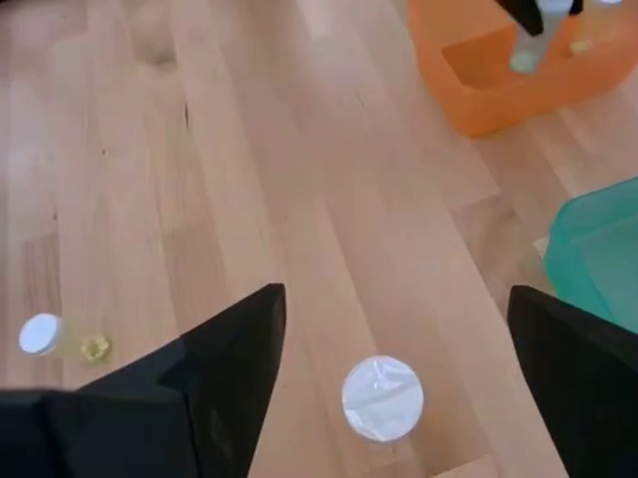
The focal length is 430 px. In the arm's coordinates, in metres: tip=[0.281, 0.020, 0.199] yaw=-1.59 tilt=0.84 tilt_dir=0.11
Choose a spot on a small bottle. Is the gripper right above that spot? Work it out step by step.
Small bottle: pixel (41, 332)
Going straight down, the gripper lands at: (411, 389)
Gap right in the image ≈ -0.242 m
Gap up in the image ≈ 0.039 m
Image right, in the arm's axes = (cos(yaw), sin(yaw)) = (cos(-1.59), sin(-1.59)) = (-0.019, -1.000)
Image up, in the arm's axes = (-sin(yaw), cos(yaw)) = (1.000, -0.019)
Move = gap right · image right + gap up · image up = -0.242 · (-0.019, -1.000) + 0.039 · (1.000, -0.019) = (0.044, 0.241) m
Target = tip + move = (0.281, 0.020) + (0.044, 0.241) = (0.325, 0.261) m
Distance to move = √(0.044² + 0.241²) = 0.245 m
Lined up (within 0.02 m)? 0.245 ≥ 0.02, so no
